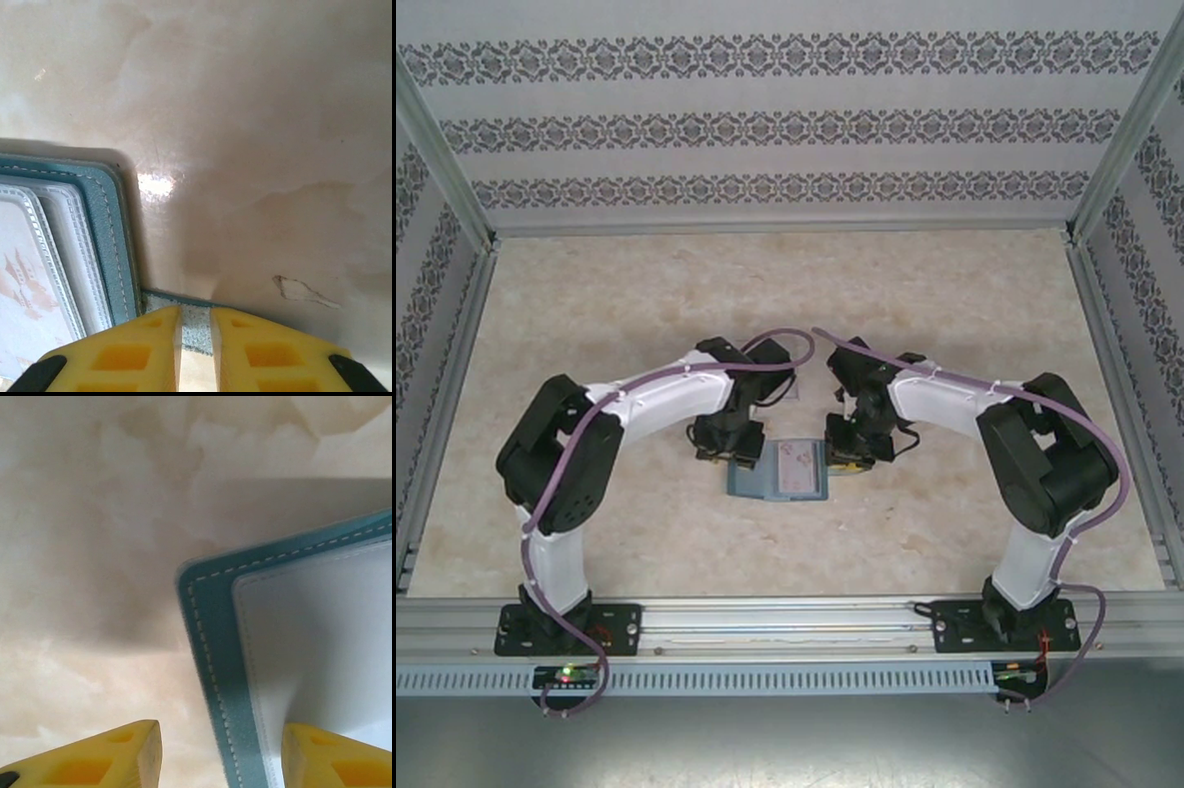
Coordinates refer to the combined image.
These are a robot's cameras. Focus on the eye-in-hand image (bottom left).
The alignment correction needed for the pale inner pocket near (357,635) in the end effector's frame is 4 cm to the right and 3 cm up.
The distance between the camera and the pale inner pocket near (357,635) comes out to 9 cm.
